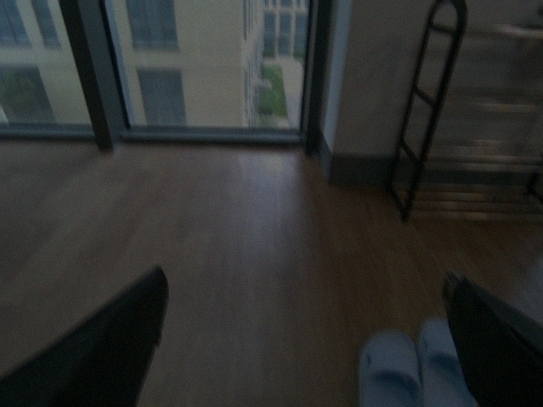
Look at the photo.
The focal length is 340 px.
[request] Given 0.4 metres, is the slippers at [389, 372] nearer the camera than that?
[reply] No
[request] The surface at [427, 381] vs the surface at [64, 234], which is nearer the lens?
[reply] In the comparison between the surface at [427, 381] and the surface at [64, 234], the closer to the camera is the surface at [427, 381].
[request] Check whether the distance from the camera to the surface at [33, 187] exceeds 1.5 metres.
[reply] No
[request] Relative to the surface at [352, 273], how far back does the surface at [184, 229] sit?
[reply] The extra depth of the surface at [184, 229] over the surface at [352, 273] is 0.151 metres.
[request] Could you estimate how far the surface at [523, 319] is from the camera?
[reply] The distance from the camera to the surface at [523, 319] is 0.076 metres.
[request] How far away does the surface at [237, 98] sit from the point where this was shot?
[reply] From where the picture was taken, the surface at [237, 98] is about 1.553 metres away.
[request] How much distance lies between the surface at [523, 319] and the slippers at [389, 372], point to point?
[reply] The vector from the surface at [523, 319] to the slippers at [389, 372] has a length of 0.546 metres.
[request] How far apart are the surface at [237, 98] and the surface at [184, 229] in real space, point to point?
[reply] distance from the surface at [237, 98] to the surface at [184, 229] is roughly 0.815 metres
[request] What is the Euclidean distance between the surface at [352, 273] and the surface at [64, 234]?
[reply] A straight line from the surface at [352, 273] to the surface at [64, 234] would be 0.792 metres long.
